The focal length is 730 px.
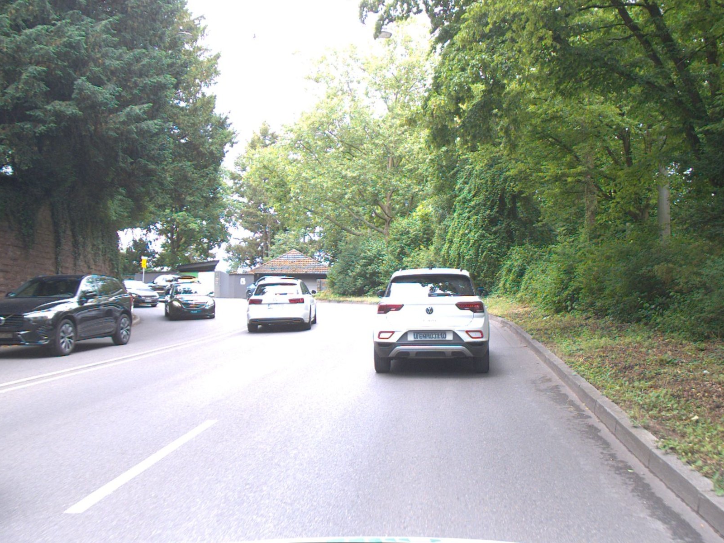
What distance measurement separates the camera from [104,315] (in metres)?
16.6

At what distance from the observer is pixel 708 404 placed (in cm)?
745

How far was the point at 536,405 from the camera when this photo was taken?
8.48m

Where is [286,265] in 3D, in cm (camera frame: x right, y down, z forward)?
(-618, -46, 5926)

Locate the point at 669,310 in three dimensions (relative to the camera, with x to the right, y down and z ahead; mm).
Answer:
(5618, 685, 13510)

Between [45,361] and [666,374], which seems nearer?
[666,374]

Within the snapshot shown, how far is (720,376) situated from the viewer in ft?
27.3

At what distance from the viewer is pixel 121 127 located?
1737cm

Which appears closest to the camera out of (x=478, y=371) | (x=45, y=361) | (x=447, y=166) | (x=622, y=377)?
(x=622, y=377)

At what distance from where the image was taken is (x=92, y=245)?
24747mm

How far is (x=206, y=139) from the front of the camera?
27848 millimetres

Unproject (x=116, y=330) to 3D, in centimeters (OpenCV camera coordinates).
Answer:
(-573, 131, 1690)

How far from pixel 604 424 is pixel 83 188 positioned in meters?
18.6

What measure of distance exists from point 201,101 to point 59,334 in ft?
45.3

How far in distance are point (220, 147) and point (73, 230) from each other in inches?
282

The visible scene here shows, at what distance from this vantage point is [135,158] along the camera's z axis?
20.8m

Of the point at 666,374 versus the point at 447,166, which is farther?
the point at 447,166

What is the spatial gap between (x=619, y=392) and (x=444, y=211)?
2543 centimetres

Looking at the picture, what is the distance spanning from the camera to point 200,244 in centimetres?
6902

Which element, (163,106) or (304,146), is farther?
(304,146)

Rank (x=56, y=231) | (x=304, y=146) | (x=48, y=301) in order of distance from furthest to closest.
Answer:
1. (x=304, y=146)
2. (x=56, y=231)
3. (x=48, y=301)

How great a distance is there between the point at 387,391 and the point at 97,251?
18513 mm

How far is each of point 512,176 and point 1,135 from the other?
61.2ft
